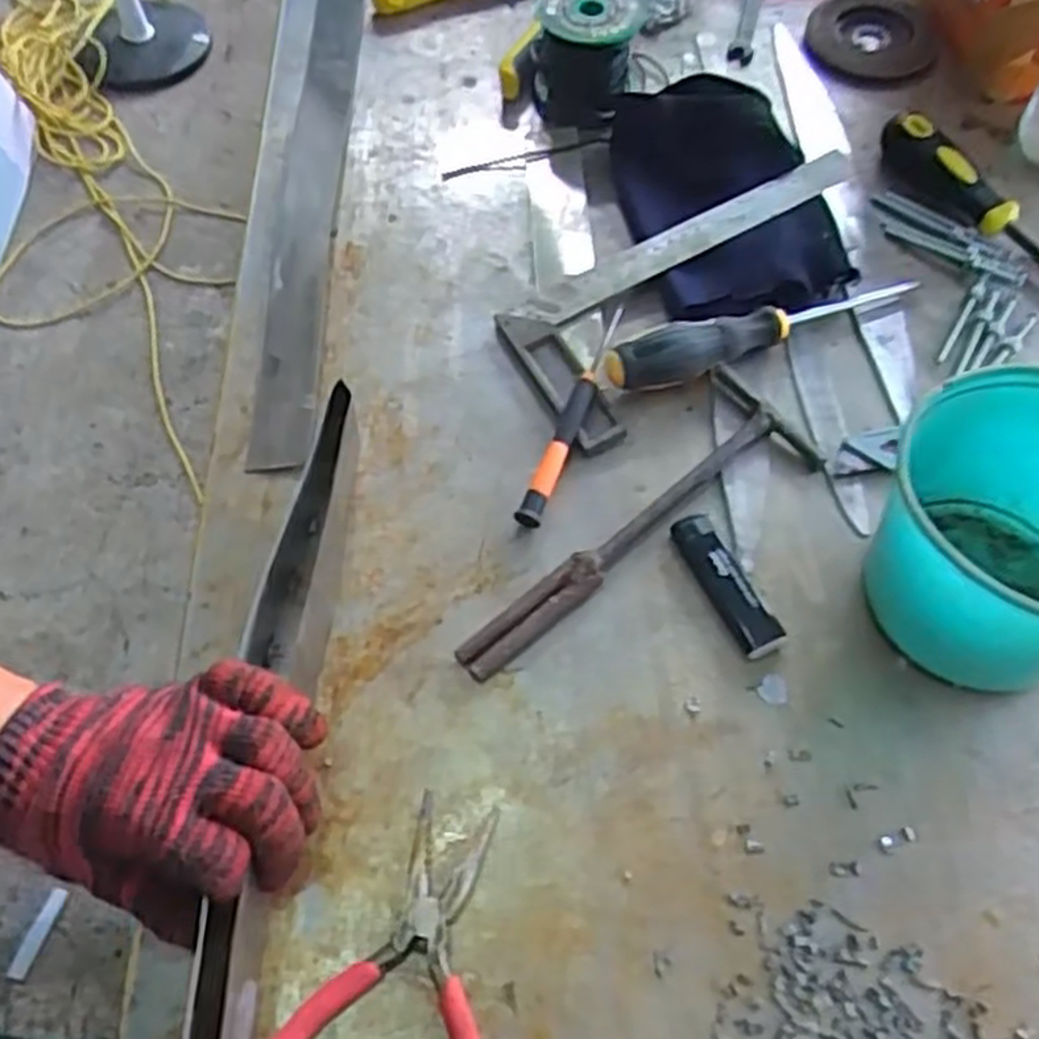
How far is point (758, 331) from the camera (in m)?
0.53
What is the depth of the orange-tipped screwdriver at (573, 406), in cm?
52.6
